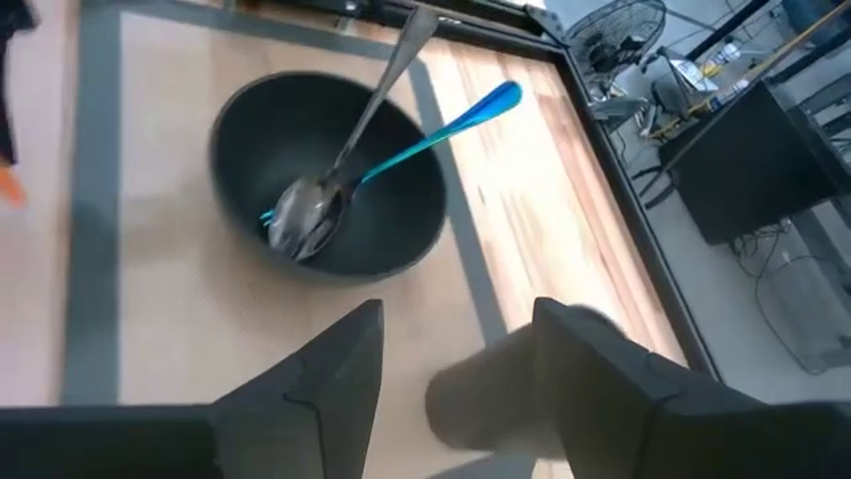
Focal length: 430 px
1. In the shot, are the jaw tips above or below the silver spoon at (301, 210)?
below
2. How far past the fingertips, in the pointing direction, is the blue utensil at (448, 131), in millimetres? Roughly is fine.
216 millimetres
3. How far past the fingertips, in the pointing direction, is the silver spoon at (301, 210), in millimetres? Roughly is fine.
173 millimetres
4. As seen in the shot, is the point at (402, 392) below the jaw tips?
yes
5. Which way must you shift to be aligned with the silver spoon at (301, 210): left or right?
left
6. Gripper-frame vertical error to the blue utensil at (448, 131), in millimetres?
22 millimetres up
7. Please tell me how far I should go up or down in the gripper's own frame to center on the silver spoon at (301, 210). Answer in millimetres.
23 millimetres down
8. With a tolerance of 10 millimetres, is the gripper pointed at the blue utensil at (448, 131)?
no
